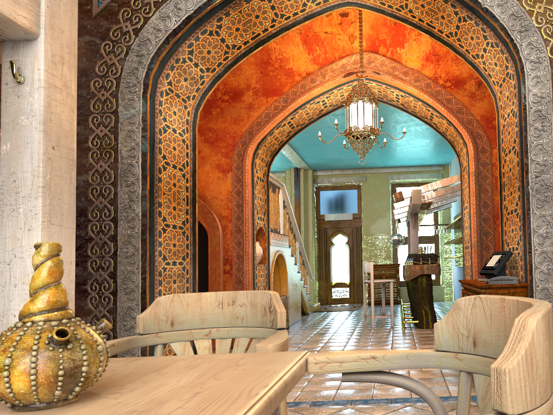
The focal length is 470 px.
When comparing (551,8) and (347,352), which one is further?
(551,8)

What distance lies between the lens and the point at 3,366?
1012 millimetres

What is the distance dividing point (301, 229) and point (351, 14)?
8566mm

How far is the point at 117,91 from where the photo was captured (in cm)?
512

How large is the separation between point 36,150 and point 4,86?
0.37 m

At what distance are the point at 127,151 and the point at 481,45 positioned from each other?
3.68 meters

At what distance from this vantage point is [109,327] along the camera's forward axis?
3.86 feet

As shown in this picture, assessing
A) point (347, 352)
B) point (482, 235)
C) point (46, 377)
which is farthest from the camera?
point (482, 235)

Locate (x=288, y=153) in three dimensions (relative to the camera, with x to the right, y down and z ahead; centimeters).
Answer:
(34, -146, 1336)

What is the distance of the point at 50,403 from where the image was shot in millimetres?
1050

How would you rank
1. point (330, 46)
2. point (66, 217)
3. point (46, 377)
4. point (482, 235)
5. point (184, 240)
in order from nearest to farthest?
point (46, 377) → point (66, 217) → point (184, 240) → point (482, 235) → point (330, 46)

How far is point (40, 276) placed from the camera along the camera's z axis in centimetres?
111

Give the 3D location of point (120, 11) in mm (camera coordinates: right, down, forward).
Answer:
(-1471, -1869, 5201)

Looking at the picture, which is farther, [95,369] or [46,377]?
[95,369]

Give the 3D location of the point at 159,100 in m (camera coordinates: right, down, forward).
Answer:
(-1.15, -1.06, 5.26)

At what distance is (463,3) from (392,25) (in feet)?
9.93

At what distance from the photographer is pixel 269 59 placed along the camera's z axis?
8087mm

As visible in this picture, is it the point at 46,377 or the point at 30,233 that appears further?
the point at 30,233

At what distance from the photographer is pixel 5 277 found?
2.68m

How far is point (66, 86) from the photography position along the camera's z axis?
115 inches

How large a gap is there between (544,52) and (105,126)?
4.21m

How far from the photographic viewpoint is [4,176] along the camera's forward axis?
275cm

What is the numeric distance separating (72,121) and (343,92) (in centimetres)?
605
